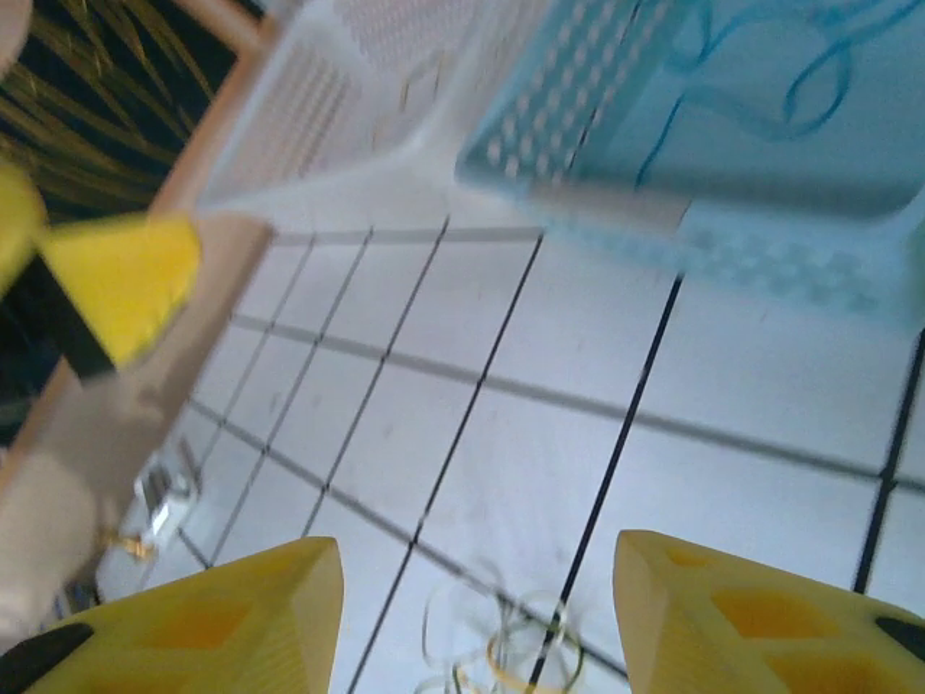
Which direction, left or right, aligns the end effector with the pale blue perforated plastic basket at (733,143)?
Right, as far as I can tell.

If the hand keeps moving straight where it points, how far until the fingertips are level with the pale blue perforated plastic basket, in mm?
Around 236 millimeters to go.

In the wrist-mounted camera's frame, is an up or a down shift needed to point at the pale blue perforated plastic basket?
Up in the wrist-cam view.

